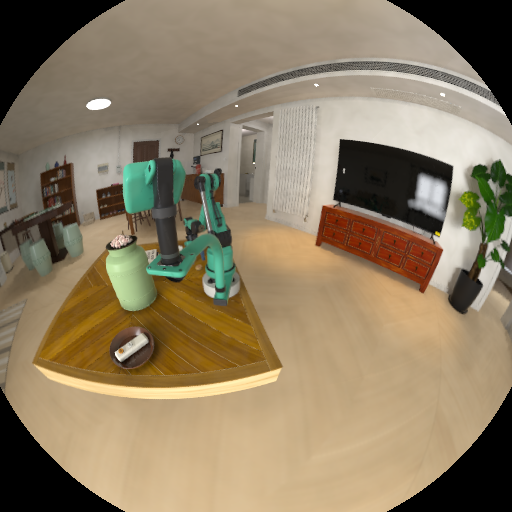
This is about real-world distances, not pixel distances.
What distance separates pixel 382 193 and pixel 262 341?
6.648 feet

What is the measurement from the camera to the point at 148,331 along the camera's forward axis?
403mm

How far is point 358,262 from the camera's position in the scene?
1866mm

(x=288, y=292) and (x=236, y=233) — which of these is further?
(x=236, y=233)

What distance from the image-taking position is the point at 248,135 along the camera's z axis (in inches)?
213.35

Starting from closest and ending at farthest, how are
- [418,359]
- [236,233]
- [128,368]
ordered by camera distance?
[128,368]
[418,359]
[236,233]

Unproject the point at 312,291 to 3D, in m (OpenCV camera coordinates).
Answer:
(0.463, 0.291, 1.348)

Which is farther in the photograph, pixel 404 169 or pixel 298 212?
pixel 298 212

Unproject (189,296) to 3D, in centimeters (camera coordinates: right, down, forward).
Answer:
(-24.9, 15.1, 60.3)

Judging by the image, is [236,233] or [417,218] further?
[236,233]

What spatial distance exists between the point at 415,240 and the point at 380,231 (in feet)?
1.407

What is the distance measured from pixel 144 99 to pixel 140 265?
12.217 ft

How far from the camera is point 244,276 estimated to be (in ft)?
4.909

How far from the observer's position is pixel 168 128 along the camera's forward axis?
3693 millimetres

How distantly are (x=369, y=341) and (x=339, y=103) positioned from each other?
2837 mm

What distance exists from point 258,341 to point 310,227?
8.074 feet

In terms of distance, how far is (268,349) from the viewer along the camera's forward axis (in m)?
0.430

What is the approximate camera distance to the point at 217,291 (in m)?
0.469

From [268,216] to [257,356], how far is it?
299.5 centimetres

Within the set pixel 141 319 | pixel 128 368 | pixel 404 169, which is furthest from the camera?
pixel 404 169

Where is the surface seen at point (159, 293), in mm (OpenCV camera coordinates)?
(-378, 147, 595)

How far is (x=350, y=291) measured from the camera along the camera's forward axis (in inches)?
53.23

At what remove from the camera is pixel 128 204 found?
0.186 metres
